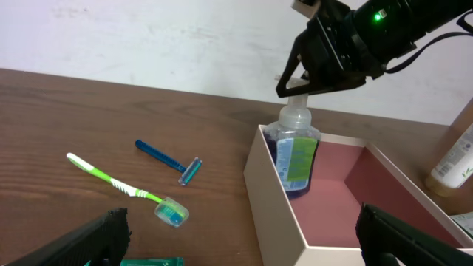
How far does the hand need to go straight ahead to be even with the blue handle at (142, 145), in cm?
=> 26.3 cm.
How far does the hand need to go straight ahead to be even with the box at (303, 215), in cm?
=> 18.7 cm.
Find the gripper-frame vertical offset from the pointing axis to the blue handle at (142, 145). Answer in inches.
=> 4.4 in down.
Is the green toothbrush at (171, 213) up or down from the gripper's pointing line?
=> Down.
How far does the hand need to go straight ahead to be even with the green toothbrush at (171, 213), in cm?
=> 14.5 cm.
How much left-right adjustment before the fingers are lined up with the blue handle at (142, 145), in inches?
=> 6.0 in left.
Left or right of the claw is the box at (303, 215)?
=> Right.
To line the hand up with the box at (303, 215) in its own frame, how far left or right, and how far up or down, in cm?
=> 9.3 cm right, 18.4 cm down.
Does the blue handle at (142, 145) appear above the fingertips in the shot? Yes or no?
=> Yes.
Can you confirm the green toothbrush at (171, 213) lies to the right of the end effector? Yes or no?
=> No.
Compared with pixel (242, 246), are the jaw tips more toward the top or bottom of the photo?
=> Top.
